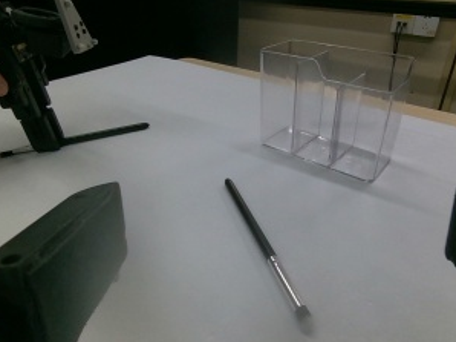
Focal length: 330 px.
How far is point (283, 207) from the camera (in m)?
0.271
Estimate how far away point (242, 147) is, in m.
0.357
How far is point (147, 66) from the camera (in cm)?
62.5
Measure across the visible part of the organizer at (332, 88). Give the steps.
Physical size: about 11.3 cm
Opposite edges: (318, 163), (339, 46)
Size in pixels = sqrt((339 - 318)^2 + (163 - 46)^2) = 119 px
